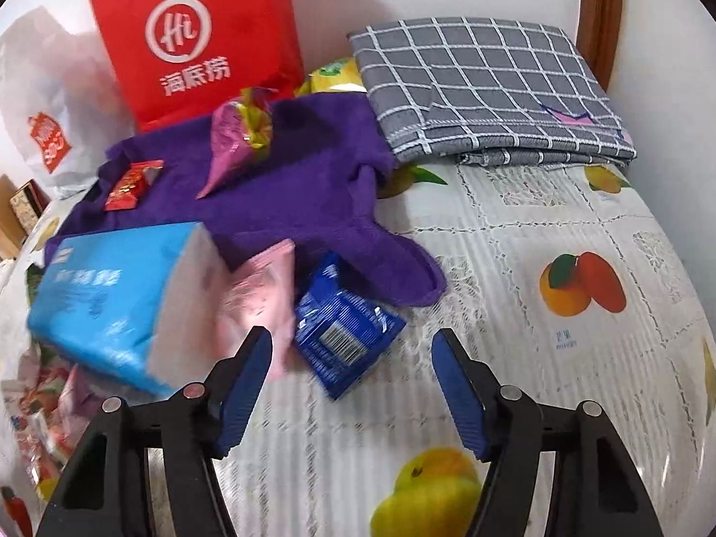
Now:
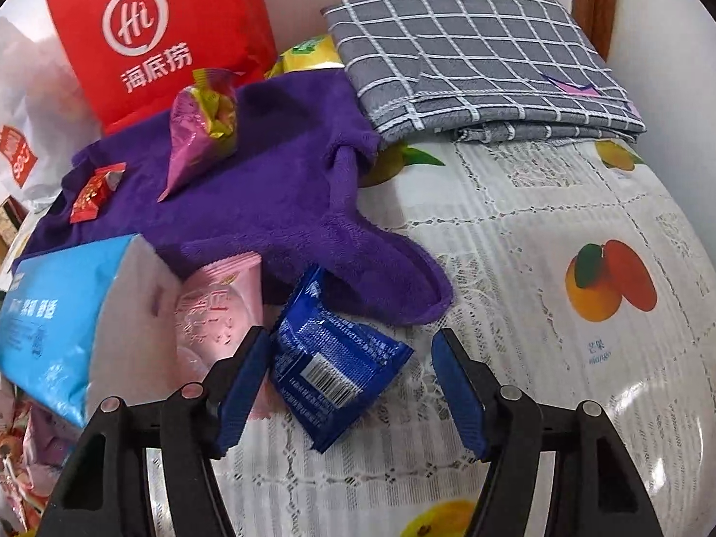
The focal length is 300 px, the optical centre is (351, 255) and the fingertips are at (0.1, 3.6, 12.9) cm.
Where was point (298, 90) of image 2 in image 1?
[325, 110]
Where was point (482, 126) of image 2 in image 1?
[482, 151]
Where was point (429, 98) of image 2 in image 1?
[437, 126]
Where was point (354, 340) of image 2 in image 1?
[364, 313]
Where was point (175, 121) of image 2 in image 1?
[218, 130]
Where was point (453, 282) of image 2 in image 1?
[447, 276]
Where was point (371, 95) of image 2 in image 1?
[388, 120]
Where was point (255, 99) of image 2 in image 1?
[287, 114]
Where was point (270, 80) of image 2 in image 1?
[300, 98]
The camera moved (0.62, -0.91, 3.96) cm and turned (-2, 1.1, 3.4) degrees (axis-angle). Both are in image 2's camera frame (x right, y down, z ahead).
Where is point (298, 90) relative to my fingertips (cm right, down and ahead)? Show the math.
Same point in image 1: (325, 110)
Lens distortion: too large to triangulate
Depth: about 24.4 cm
Right of the camera: about -4.9 cm
Down from the camera: about -15.3 cm
From the fingertips = (right, down, depth) - fingertips = (-4.9, -15.3, 24.4) - (0.1, 3.6, 12.9) = (-5.0, -18.9, 11.5) cm
Between the fingers? no
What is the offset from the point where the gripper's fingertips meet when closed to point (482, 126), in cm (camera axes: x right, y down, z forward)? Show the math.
Same point in image 1: (482, 151)
Lens distortion: too large to triangulate
Depth: about 19.2 cm
Right of the camera: about 9.7 cm
Down from the camera: about -9.6 cm
From the fingertips = (right, down, depth) - fingertips = (9.7, -9.6, 19.2) - (0.1, 3.6, 12.9) = (9.6, -13.2, 6.3) cm
Between the fingers? no
